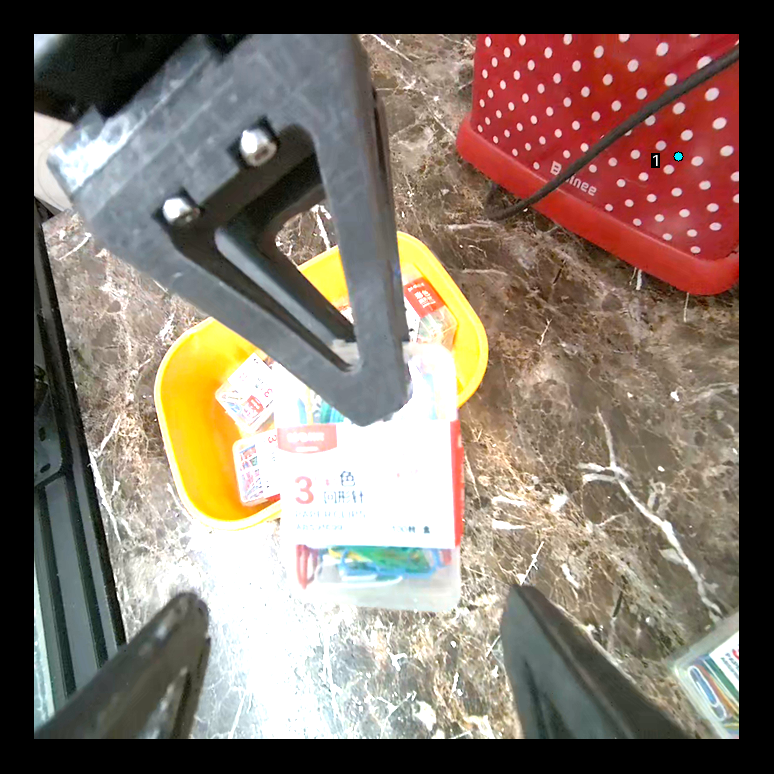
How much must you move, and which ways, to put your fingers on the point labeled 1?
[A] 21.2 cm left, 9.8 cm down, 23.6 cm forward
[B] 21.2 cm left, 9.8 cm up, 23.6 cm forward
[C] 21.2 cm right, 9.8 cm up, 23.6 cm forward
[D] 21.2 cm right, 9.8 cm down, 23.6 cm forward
[C]
